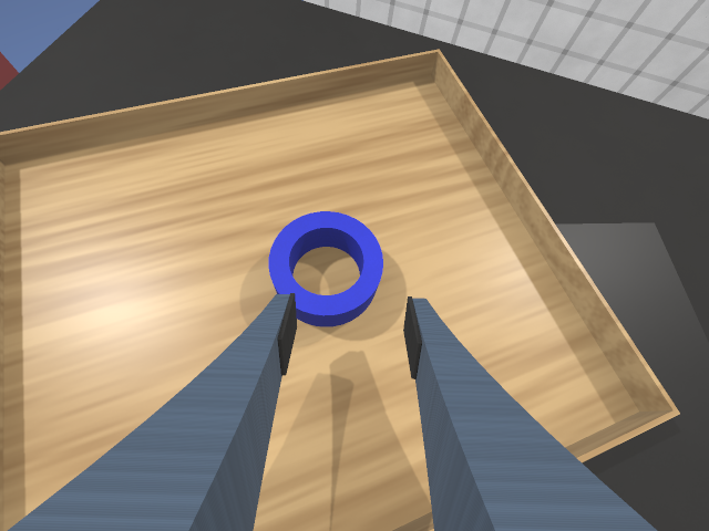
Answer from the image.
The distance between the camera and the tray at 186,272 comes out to 0.166 m.
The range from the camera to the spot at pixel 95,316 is 0.155 m.
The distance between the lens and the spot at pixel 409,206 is 0.190 m.
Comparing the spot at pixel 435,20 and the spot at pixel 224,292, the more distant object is the spot at pixel 435,20.
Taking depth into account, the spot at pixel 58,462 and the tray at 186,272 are 0.084 m apart.
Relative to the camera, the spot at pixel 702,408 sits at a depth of 0.161 m.
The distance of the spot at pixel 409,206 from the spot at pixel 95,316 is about 0.155 m.
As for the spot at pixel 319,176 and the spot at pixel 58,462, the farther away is the spot at pixel 319,176.
